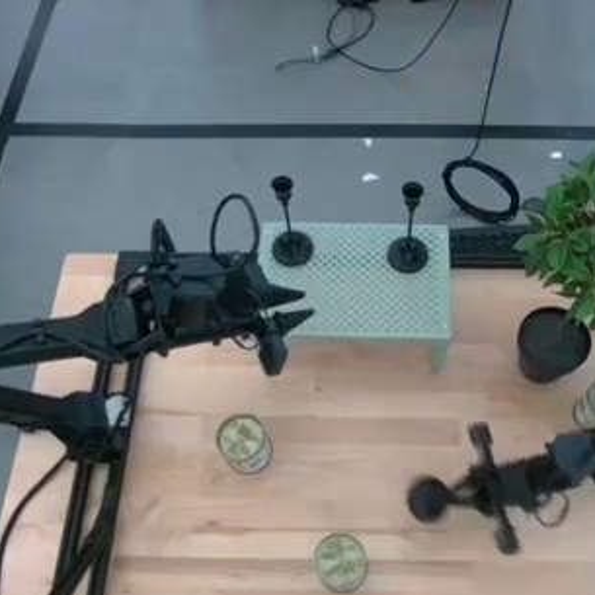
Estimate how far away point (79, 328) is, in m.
0.730
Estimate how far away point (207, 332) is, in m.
0.792
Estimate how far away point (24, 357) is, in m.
0.712
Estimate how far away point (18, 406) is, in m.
0.819
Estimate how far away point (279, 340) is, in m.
0.799
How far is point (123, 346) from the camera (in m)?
0.740
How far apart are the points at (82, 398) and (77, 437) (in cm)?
5.7
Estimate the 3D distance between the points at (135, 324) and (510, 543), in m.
0.548
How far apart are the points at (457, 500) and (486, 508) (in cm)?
4.0
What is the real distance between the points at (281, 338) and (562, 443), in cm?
38.0
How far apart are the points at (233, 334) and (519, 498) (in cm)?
42.4
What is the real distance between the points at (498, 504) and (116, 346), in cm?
53.0
